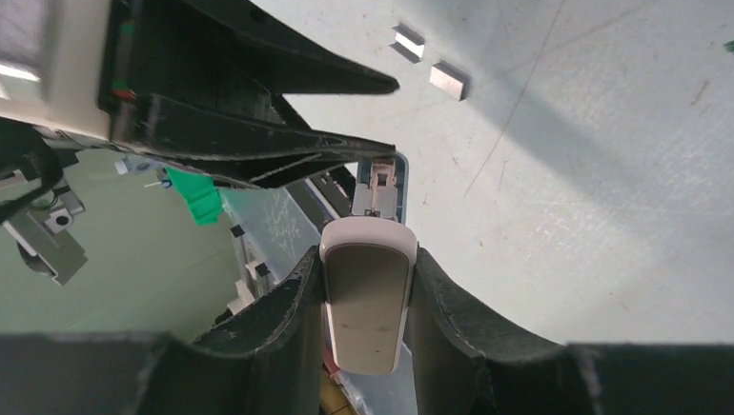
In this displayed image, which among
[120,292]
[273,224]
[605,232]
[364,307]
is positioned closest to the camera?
[364,307]

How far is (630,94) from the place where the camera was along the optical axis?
0.564ft

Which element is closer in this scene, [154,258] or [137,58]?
[137,58]

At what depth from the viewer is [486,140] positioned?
9.84 inches

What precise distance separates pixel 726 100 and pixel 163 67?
0.708ft

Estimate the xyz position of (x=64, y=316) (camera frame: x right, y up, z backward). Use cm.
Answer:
(-113.6, -41.0, -154.7)

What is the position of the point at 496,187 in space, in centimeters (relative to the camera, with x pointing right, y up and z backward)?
(8.2, 1.2, -26.1)

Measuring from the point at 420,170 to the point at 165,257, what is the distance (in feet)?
5.411

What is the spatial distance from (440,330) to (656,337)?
19.8cm

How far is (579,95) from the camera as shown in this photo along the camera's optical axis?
0.191m

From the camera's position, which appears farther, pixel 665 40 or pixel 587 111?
pixel 587 111

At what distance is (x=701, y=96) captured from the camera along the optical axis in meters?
0.152

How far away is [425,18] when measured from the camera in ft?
0.812

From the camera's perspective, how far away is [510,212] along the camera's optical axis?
0.259 meters

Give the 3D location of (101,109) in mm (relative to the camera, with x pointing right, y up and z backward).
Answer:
(-103, 38, -160)

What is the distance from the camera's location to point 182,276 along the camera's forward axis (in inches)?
69.77

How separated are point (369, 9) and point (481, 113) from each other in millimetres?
114

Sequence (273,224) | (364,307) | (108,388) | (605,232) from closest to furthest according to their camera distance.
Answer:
(108,388) < (364,307) < (605,232) < (273,224)

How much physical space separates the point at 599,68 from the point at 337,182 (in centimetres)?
30.4

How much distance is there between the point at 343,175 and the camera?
436 mm

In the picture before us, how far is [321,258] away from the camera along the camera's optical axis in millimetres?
124

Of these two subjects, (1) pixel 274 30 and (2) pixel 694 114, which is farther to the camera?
(1) pixel 274 30

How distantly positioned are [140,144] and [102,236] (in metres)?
1.633
